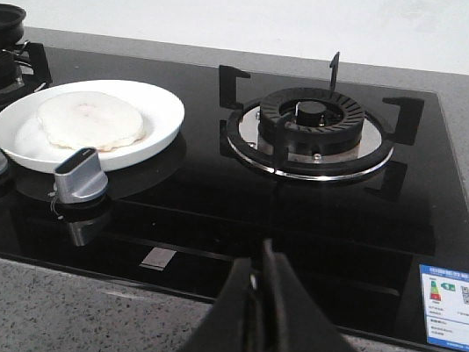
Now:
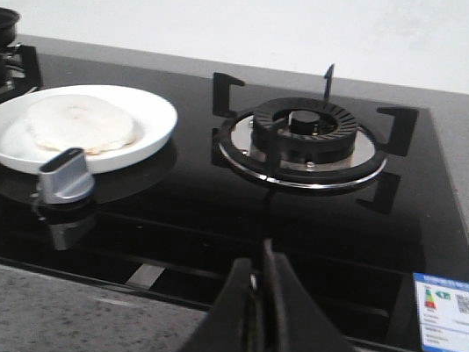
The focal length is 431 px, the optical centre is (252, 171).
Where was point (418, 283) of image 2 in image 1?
[424, 275]
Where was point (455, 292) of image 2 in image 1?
[460, 284]
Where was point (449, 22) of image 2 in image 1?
[456, 4]
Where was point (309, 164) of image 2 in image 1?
[316, 156]
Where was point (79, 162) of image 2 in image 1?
[92, 162]
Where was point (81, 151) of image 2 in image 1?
[94, 151]
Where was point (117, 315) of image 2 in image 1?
[136, 311]
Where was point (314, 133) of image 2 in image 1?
[321, 125]
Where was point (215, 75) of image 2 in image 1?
[221, 67]
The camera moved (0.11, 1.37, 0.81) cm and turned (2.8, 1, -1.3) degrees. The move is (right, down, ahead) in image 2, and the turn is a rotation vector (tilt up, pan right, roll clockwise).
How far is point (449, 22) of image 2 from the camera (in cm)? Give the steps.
In image 1: (456, 4)
Lens distortion: small
Corrected for the turn = (456, 4) rotated by (-2.8, -1, 1.3) degrees = (447, 33)
Parallax in y = 33 - 22 = 11 px
Pixels from centre = 33 - 171 = -138 px
Depth = (focal length * move down - pixels from centre * move ahead) / parallax = (431 * 1.37 - (-138) * 0.81) / 11 = (590.47 - (-111.78)) / 11 = 702.25 / 11 = 63.8 cm
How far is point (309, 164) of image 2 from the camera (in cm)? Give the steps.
In image 1: (316, 156)
Lens distortion: small
Corrected for the turn = (316, 156) rotated by (-2.8, -1, 1.3) degrees = (308, 178)
Parallax in y = 178 - 164 = 14 px
Pixels from centre = 178 - 171 = 7 px
Depth = (focal length * move down - pixels from centre * move ahead) / parallax = (431 * 1.37 - 7 * 0.81) / 14 = (590.47 - 5.67) / 14 = 584.8 / 14 = 41.8 cm
